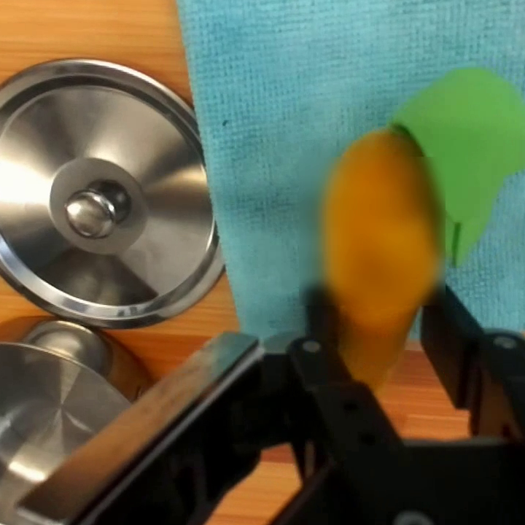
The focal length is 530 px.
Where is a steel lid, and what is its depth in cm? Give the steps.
Pixel: (45, 146)
Edge pixels: (60, 61), (111, 328)
Apparent size = √((111 − 60)² + (328 − 61)²) = 272 px
Actual size ≈ 9.8 cm
Distance = focal length × actual size ÷ apparent size = 530 × 9.8 ÷ 272 = 19.1 cm
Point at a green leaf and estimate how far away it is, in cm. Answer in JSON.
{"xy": [475, 138], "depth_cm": 15.3}
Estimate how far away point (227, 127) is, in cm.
17.1
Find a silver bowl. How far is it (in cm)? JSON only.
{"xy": [15, 407], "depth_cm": 21.9}
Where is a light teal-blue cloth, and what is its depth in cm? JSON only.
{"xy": [293, 109], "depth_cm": 17.1}
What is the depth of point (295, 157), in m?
0.18
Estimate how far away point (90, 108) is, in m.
0.18
